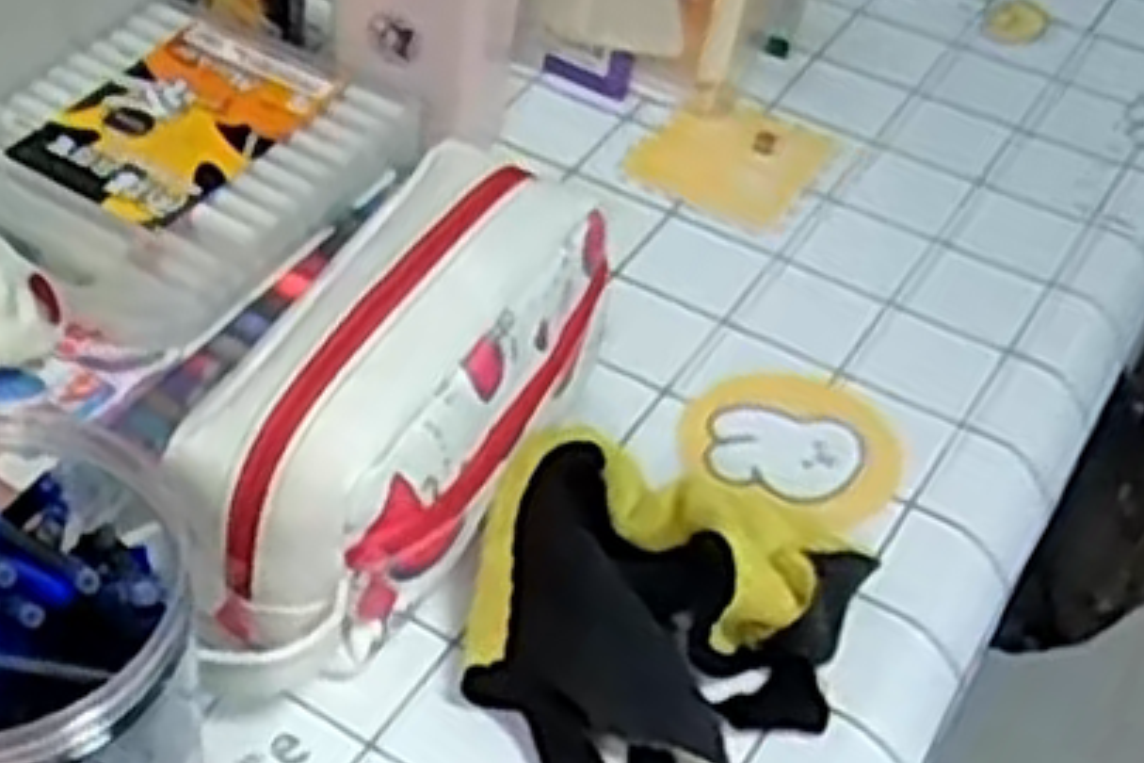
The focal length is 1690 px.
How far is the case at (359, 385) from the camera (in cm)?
56.2
